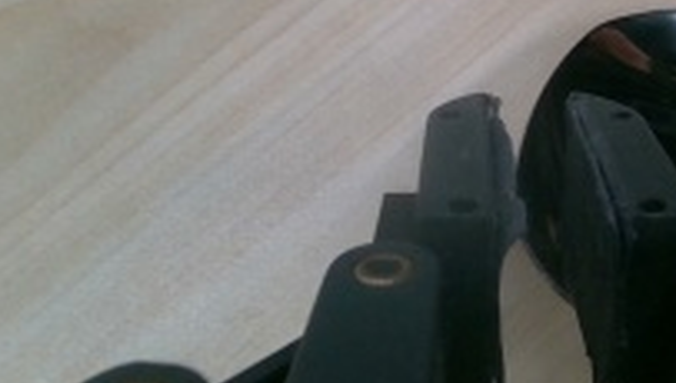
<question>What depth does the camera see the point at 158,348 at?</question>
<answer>14.1 centimeters</answer>
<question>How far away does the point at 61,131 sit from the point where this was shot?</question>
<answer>15.2 centimeters</answer>
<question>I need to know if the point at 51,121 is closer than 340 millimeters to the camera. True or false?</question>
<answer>True</answer>
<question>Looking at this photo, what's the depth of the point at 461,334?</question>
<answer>7.7 centimeters</answer>
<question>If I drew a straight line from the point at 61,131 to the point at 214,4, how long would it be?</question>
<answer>4.0 centimeters</answer>
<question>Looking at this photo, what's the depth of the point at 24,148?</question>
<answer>15.1 centimeters</answer>
